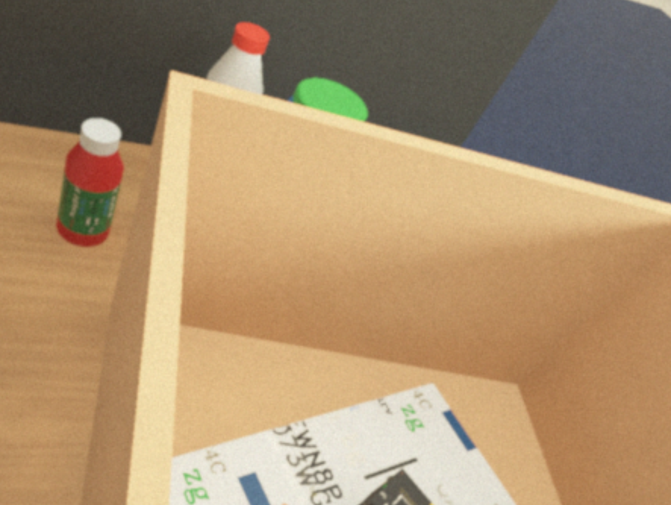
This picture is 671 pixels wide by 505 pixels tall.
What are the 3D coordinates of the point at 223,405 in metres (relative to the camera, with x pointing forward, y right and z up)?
(0.499, -0.087, -0.118)

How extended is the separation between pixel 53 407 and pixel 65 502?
0.071 meters

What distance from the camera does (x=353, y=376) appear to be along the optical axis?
1.885 feet

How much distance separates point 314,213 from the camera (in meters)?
0.466

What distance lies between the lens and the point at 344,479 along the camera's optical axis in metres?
0.459

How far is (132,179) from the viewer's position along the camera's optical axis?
2.102 feet

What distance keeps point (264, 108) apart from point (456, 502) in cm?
30.8

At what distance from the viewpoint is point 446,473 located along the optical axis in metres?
0.500

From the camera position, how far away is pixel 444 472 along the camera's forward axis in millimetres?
500

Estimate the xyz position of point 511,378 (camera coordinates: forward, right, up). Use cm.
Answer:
(64.4, 16.1, -11.8)

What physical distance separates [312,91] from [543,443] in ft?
1.243

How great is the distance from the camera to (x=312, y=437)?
0.472 metres

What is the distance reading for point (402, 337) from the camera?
58.0 cm

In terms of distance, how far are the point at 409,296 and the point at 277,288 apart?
0.107m
